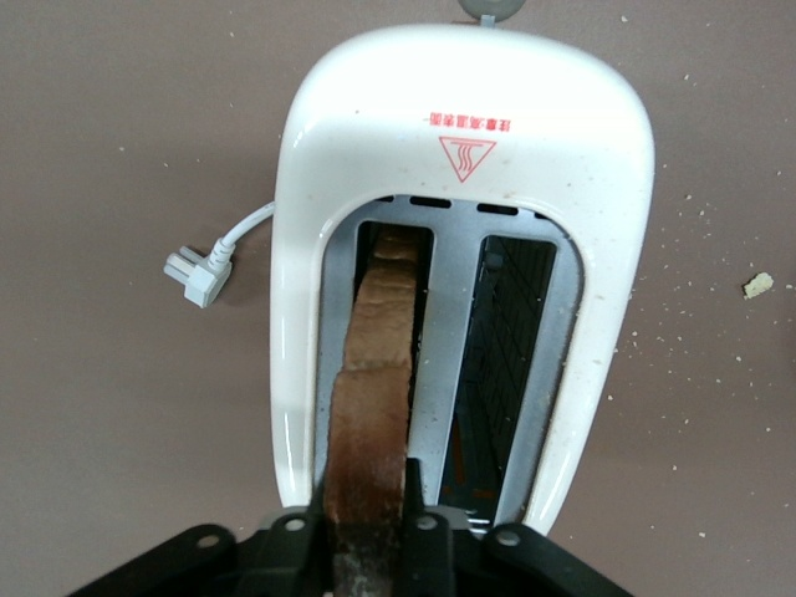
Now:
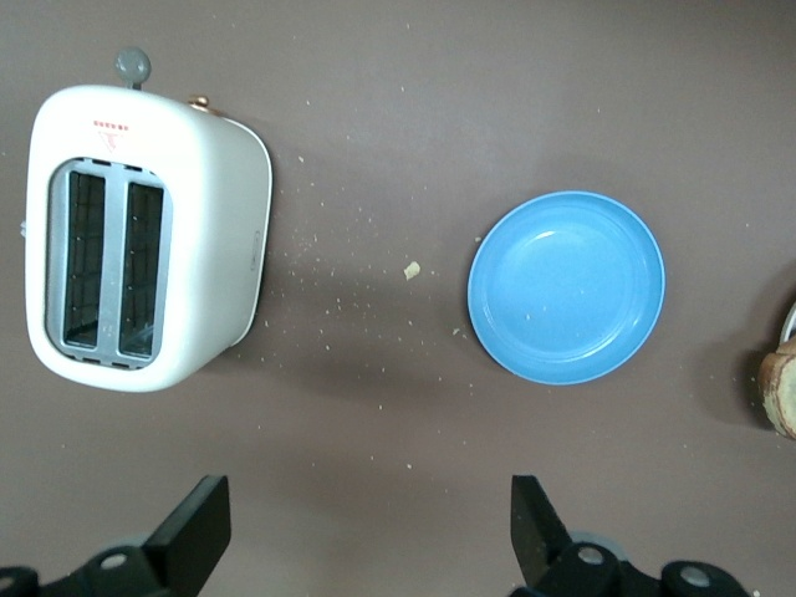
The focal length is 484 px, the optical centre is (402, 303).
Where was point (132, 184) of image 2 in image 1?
[489, 240]
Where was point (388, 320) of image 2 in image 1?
[705, 356]
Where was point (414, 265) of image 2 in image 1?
[764, 278]
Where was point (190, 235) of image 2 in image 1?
[609, 336]
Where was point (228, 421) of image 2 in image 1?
hidden
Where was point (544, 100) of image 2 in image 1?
out of view
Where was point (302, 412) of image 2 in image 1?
hidden
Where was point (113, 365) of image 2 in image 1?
hidden
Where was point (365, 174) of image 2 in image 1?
[705, 139]
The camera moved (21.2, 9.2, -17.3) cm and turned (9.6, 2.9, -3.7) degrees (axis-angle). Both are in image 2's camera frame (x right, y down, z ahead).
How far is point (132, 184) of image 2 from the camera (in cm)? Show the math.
Same point in image 1: (489, 240)
Lens distortion: small
With the camera's turn undone = (489, 240) rotated by (-9.6, -2.9, 3.7) degrees = (465, 326)
Disparity in x = 465 - 132 = 333 px
Pixels from centre = 465 - 402 = 63 px
Depth = (focal length * move right - pixels from centre * move ahead) / disparity = (484 * 21.2 - 63 * (-17.3)) / 333 = (10260.8 - (-1089.9)) / 333 = 11350.7 / 333 = 34.1 cm
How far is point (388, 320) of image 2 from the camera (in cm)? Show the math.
Same point in image 1: (705, 356)
Lens distortion: small
With the camera's turn undone = (705, 356) rotated by (-9.6, -2.9, 3.7) degrees = (675, 457)
Disparity in x = 675 - 388 = 287 px
Pixels from centre = 675 - 402 = 273 px
Depth = (focal length * move right - pixels from centre * move ahead) / disparity = (484 * 21.2 - 273 * (-17.3)) / 287 = (10260.8 - (-4722.9)) / 287 = 14983.7 / 287 = 52.2 cm
